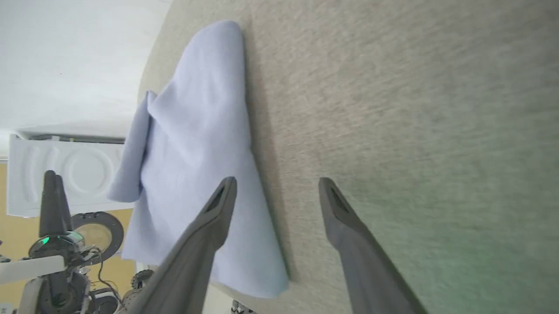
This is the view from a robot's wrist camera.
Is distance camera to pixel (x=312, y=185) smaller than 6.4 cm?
no
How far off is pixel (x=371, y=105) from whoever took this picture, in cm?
Roughly 9.5 cm from the viewpoint.
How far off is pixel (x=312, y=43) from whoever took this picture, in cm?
The depth is 11.6 cm.
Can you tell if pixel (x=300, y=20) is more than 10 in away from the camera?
no
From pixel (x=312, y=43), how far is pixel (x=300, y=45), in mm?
Looks like 9 mm.
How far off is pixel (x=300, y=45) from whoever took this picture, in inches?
Roughly 4.8 in.
